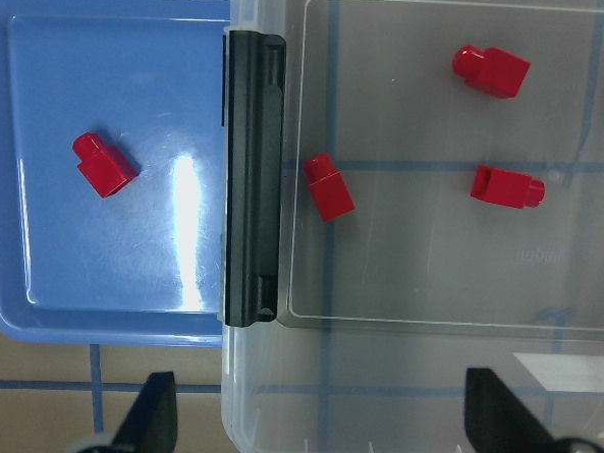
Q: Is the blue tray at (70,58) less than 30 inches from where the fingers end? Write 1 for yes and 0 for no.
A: 1
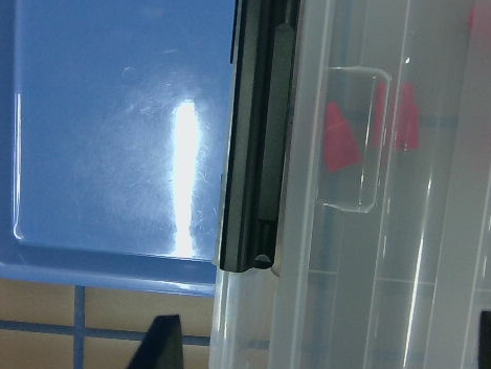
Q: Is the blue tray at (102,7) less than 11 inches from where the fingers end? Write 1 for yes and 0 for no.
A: 0
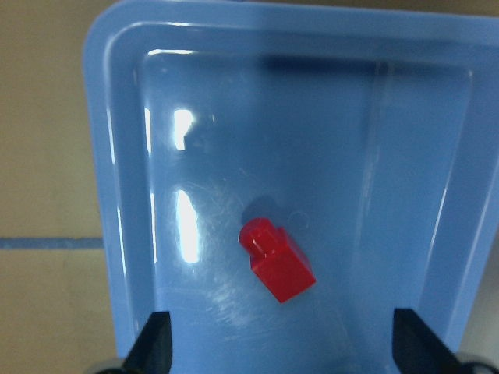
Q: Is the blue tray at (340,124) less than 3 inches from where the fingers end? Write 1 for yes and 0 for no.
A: 0
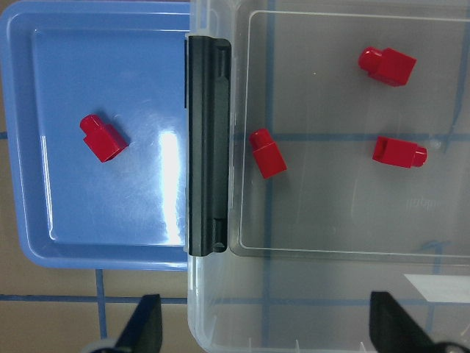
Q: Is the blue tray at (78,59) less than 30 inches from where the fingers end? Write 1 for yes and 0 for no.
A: 1
